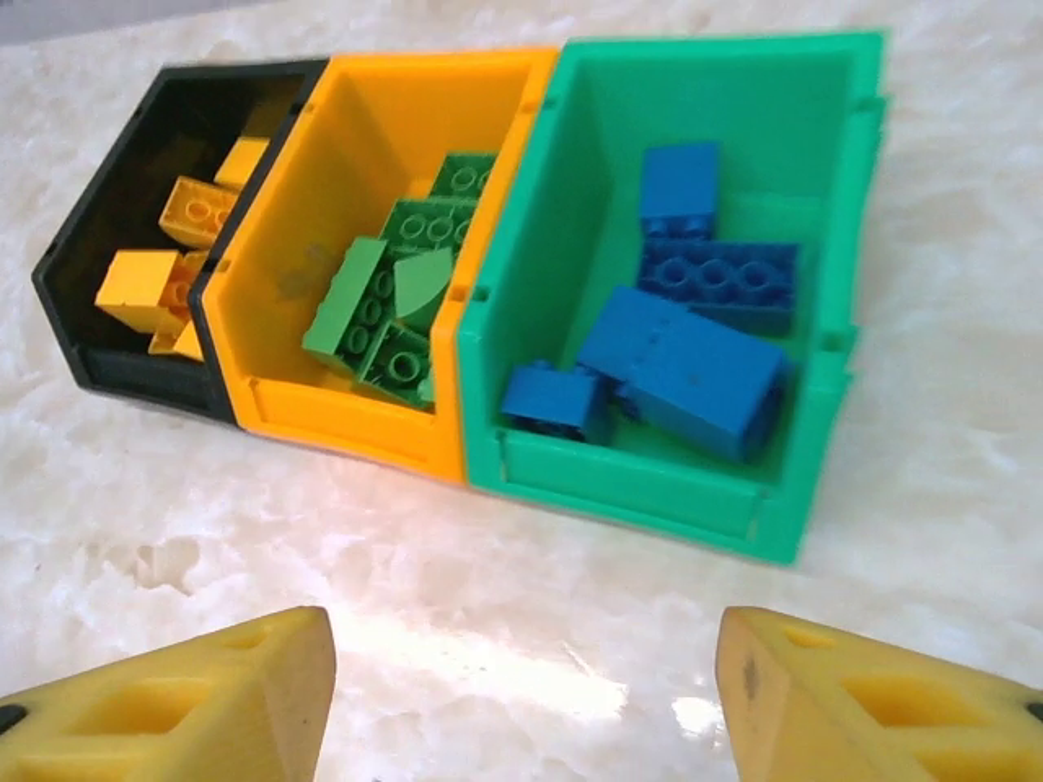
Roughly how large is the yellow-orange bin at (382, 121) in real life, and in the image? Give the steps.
Actual size: about 18.3 cm
Opposite edges: (320, 445), (407, 53)
Size in the image = sqrt((407 - 320)^2 + (445 - 53)^2) = 402 px
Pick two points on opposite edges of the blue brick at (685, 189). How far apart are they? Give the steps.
Actual size: about 3.2 cm
Opposite edges: (640, 188), (717, 190)
Size in the image = sqrt((717 - 640)^2 + (190 - 188)^2) = 77 px
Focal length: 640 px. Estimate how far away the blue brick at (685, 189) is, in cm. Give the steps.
Distance from the camera = focal length * actual size / size in the image = 640 * 3.2 / 77 = 26.6 cm
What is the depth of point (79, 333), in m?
0.331
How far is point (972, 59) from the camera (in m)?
0.294
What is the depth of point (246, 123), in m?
0.364
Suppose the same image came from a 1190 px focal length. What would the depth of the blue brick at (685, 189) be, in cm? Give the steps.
Distance from the camera = focal length * actual size / size in the image = 1190 * 3.2 / 77 = 49.5 cm
